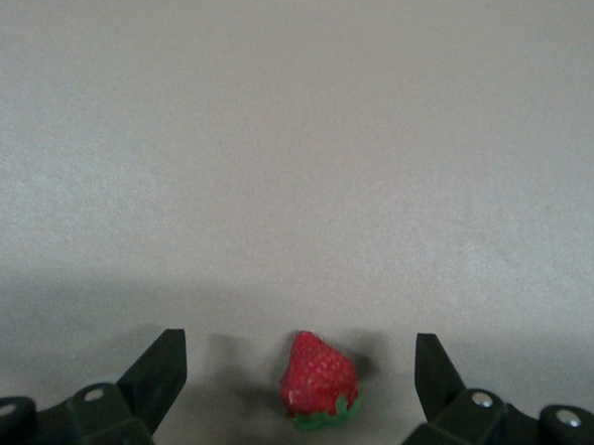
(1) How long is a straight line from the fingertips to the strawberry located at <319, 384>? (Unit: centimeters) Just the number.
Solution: 2.0
